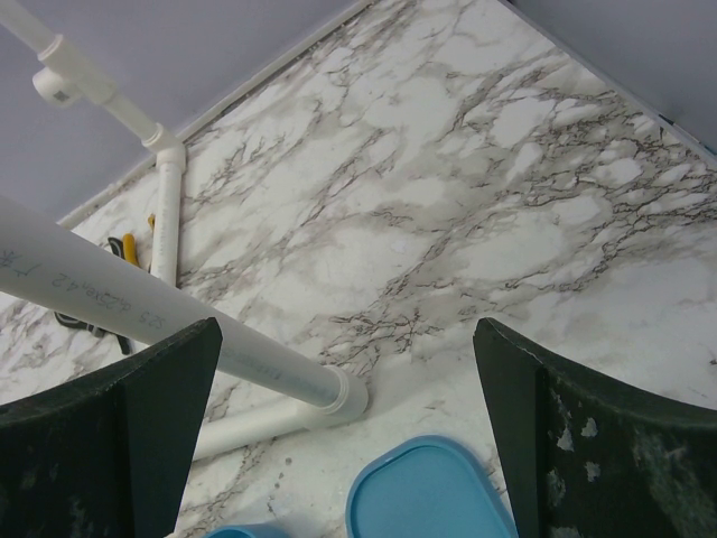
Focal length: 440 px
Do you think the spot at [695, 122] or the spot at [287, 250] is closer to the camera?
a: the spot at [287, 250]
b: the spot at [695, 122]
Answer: b
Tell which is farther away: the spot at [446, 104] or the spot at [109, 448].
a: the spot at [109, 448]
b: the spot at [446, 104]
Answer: b
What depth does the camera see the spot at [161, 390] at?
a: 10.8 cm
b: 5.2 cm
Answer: a
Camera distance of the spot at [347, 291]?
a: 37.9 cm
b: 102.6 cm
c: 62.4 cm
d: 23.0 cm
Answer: a
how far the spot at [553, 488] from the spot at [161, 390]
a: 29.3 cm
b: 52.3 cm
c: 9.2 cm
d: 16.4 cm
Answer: c
